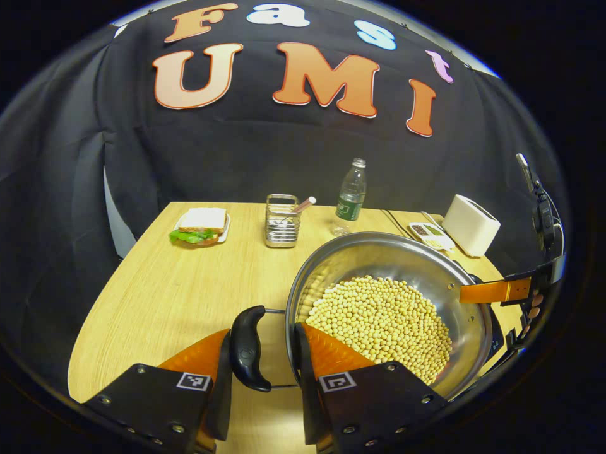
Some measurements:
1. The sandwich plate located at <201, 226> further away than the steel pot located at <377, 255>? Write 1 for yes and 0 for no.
1
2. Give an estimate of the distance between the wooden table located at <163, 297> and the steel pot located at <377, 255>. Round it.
roughly 0.36 m
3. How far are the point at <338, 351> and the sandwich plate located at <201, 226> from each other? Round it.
Somewhere around 0.42 m.
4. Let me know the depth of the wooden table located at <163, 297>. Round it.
Roughly 0.27 m from the viewpoint.
